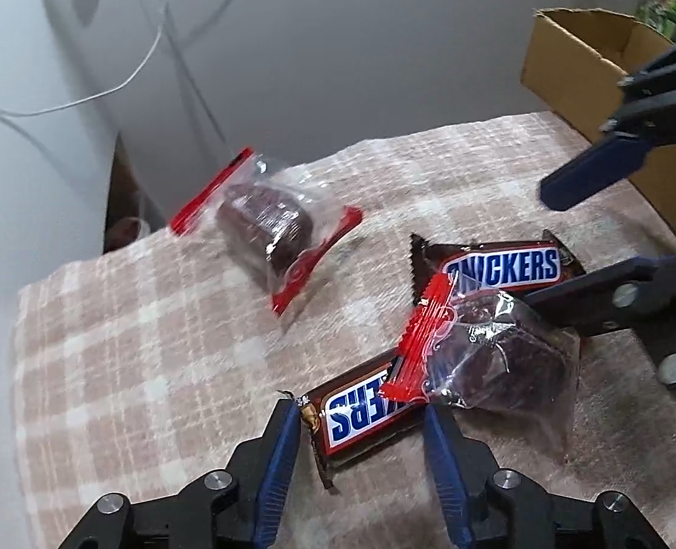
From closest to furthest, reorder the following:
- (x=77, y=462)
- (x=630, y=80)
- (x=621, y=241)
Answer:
1. (x=630, y=80)
2. (x=77, y=462)
3. (x=621, y=241)

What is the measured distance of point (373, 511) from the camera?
113 millimetres

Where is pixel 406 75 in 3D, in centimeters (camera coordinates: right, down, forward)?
(11.4, -35.9, 59.2)

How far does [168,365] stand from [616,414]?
19.6 cm

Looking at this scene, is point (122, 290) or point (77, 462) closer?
point (77, 462)

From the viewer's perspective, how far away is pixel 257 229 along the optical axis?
142 mm

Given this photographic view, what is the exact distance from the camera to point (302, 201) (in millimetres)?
150

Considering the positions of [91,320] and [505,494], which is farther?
[91,320]

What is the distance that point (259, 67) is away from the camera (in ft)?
1.652

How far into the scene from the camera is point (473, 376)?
10.3cm

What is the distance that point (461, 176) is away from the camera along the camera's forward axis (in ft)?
0.603

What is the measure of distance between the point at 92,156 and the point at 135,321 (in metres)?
0.360

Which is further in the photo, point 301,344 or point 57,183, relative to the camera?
point 57,183

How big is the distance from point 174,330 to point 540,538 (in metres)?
0.158

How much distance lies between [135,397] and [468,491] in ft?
0.465

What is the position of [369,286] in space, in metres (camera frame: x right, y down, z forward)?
(0.013, 0.005, 0.158)

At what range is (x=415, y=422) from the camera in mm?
118

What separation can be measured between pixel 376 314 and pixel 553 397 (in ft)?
0.252

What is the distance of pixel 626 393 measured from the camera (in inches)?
4.72

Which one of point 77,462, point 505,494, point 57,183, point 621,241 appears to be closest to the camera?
point 505,494

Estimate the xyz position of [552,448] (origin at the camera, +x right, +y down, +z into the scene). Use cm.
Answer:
(8.3, 6.6, 11.5)

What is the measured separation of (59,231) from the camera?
0.283 m

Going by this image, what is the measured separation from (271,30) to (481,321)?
53.2 cm
